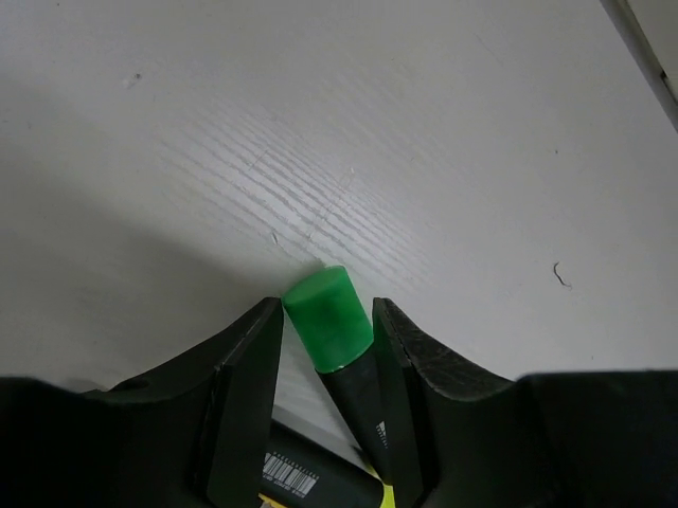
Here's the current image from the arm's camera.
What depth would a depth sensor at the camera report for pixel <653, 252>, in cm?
26.1 cm
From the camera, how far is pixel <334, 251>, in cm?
15.9 cm
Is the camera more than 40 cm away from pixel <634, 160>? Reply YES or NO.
NO
